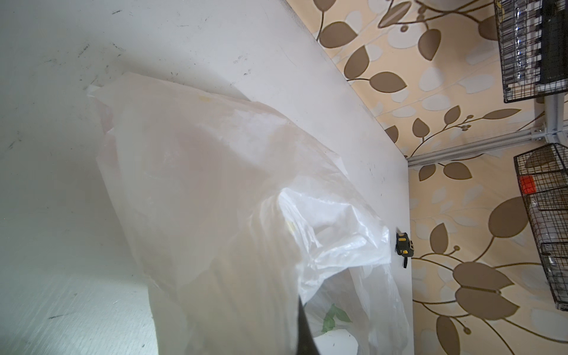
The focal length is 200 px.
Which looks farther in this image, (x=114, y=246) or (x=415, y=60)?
(x=415, y=60)

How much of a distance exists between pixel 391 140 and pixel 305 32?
519mm

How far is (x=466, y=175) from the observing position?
0.751 m

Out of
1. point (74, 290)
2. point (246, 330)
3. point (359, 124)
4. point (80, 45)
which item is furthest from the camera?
point (359, 124)

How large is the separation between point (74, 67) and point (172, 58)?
108mm

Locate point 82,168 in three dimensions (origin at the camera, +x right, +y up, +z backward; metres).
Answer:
(-0.204, 0.007, -0.200)

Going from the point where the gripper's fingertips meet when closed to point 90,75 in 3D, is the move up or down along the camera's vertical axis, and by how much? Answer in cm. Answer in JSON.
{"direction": "up", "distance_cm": 15.4}

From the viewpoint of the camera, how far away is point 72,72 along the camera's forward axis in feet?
0.684

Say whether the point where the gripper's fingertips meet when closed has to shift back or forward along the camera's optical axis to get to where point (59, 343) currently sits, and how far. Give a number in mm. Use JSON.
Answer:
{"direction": "forward", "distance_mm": 77}

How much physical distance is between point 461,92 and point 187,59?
0.756 m

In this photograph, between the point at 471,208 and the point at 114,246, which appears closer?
the point at 114,246

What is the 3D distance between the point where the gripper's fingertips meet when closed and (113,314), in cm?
21.3

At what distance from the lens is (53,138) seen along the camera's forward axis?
0.629 ft

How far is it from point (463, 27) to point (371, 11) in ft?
0.720

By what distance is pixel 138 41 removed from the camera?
25.5 centimetres

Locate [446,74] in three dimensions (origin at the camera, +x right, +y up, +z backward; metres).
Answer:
(0.472, 0.277, -0.570)

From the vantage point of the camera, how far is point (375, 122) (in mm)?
732

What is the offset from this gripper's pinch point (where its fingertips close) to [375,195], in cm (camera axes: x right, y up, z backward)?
(28.8, -0.5, -52.0)

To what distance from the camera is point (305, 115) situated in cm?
45.9

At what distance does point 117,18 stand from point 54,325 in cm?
31.3

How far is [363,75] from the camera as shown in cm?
63.3

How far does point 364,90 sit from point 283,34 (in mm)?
354

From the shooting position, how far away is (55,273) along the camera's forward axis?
0.583ft

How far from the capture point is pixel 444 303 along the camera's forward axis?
651 millimetres

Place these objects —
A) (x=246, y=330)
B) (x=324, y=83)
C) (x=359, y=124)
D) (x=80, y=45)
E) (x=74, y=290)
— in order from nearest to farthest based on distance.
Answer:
(x=246, y=330) → (x=74, y=290) → (x=80, y=45) → (x=324, y=83) → (x=359, y=124)

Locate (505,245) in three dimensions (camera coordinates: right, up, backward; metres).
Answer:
(0.685, -0.199, -0.607)
